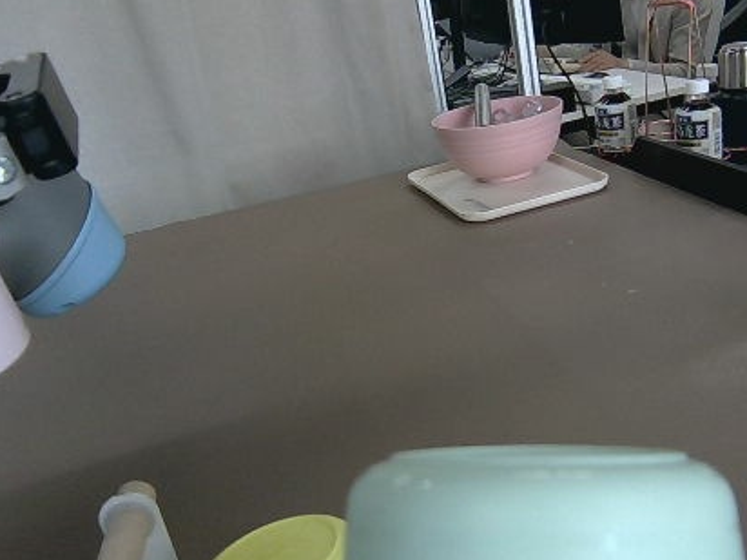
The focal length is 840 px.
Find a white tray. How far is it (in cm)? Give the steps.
Pixel: (559, 180)
Endpoints: (428, 195), (607, 180)
Span in the image = √((607 − 428)² + (195 − 180)²) = 180 px
Physical span ≈ 25.5 cm
Depth = focal length × physical span / span in the image = 840 × 25.5 / 180 = 119.0 cm
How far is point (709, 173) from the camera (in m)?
1.01
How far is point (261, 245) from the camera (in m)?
1.17
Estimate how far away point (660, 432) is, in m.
0.59
